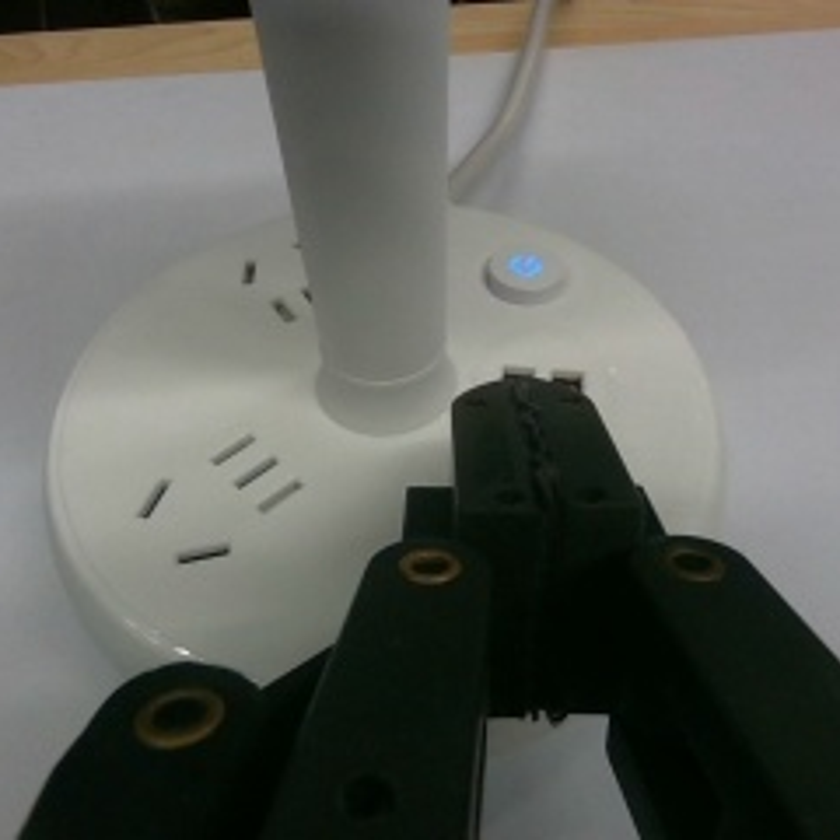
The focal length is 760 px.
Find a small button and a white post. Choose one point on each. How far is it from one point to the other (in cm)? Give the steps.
Small button: pixel (523, 271), depth: about 14.8 cm
White post: pixel (355, 50), depth: about 8.1 cm
Offset across the image: about 2.7 cm
Depth offset = 14.8 - 8.1 = 6.7 cm
Total distance = sqrt(offset across the image^2 + depth offset^2) = sqrt(2.7^2 + 6.7^2) = 7.2 cm
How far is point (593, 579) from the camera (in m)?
0.079
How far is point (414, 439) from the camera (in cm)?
12.4
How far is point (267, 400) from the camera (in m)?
0.128
